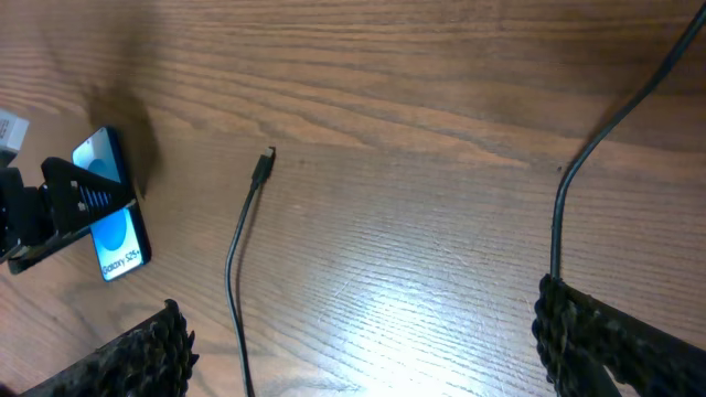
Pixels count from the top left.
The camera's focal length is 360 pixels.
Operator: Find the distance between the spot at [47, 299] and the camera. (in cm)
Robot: 44.2 cm
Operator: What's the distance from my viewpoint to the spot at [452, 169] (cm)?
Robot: 23.8 cm
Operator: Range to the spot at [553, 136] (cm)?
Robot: 21.4 cm
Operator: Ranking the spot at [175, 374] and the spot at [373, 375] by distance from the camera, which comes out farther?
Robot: the spot at [373, 375]
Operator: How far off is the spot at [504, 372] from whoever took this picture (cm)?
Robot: 22.6 cm
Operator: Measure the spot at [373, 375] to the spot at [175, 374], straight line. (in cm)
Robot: 20.2 cm
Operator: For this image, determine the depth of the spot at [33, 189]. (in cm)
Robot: 28.6 cm
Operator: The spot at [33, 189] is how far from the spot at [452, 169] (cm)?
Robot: 32.7 cm
